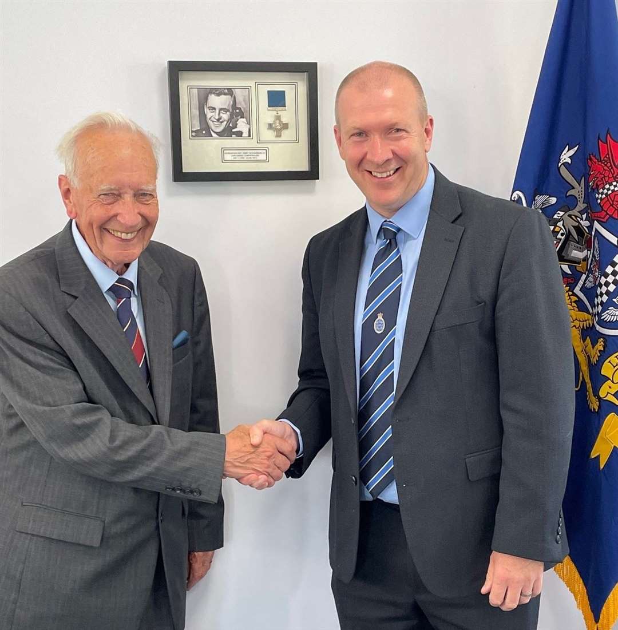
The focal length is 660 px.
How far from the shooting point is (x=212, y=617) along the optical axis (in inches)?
80.7

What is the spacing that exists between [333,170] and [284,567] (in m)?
1.24

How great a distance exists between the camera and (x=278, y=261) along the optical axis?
196 centimetres

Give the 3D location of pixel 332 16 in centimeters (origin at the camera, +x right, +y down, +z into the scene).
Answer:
(7, -85, 187)

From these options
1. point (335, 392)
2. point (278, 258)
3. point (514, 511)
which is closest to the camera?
point (514, 511)

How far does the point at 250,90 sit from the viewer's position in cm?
185

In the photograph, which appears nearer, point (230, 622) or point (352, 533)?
point (352, 533)

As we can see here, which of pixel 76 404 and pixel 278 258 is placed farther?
pixel 278 258

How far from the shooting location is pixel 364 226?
166 cm

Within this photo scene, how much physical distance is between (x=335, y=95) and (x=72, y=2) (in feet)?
2.48

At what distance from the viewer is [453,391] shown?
1.45 m

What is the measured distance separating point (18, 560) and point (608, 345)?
151 cm

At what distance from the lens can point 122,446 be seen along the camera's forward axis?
1433mm

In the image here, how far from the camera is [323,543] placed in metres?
2.07

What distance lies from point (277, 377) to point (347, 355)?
0.49 m

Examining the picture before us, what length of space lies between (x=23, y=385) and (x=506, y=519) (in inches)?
42.3

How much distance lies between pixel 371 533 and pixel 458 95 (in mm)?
1270

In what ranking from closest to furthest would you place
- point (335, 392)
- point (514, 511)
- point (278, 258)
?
point (514, 511)
point (335, 392)
point (278, 258)

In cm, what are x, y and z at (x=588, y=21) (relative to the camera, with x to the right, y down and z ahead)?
(73, -76, 170)

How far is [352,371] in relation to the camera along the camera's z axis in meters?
1.55

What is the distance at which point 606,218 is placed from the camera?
1.68 metres

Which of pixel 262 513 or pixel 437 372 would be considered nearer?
pixel 437 372

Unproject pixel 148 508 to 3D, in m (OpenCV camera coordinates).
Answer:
(-0.38, 0.46, 1.56)
